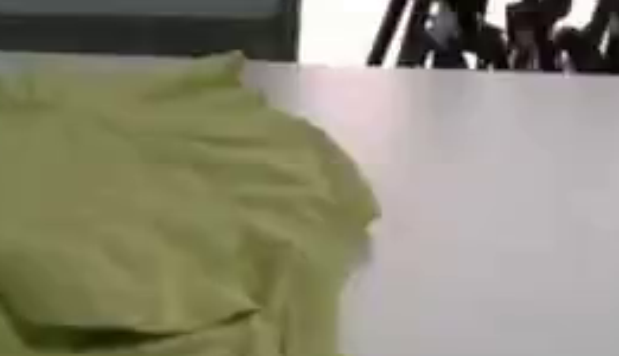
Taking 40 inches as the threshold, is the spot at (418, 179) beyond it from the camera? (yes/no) no
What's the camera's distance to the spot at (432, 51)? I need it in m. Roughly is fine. about 1.18 meters
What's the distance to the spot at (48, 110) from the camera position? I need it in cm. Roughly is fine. about 46 centimeters
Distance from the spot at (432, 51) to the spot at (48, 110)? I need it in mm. about 807 millimeters
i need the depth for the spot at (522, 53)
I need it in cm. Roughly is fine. about 123 centimeters
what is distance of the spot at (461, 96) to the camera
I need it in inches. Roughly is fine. about 21 inches
